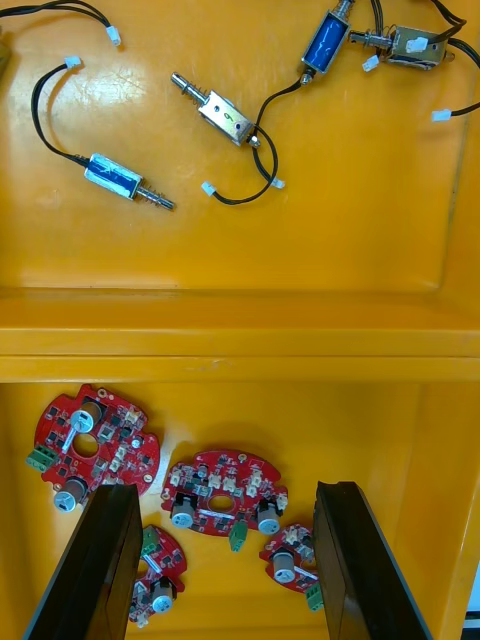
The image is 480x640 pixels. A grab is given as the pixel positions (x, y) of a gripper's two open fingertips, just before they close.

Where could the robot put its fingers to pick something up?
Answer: [[122, 214], [146, 156]]

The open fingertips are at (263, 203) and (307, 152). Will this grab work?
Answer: No

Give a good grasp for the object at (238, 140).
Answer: [[213, 154], [257, 99]]

